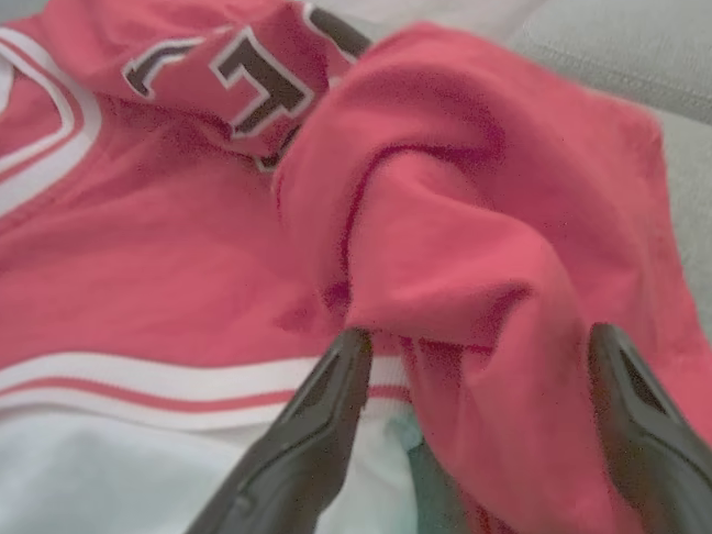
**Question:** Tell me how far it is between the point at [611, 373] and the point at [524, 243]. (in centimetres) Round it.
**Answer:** That's roughly 3 cm.

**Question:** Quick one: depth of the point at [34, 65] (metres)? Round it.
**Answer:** It's roughly 0.26 m from the lens.

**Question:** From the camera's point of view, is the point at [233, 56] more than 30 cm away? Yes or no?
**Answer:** No.

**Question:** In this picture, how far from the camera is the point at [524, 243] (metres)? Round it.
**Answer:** That's 0.10 m.

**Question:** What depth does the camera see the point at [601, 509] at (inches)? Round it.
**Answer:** The point at [601, 509] sits about 3 in away.

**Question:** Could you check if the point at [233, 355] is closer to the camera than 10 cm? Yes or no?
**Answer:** No.

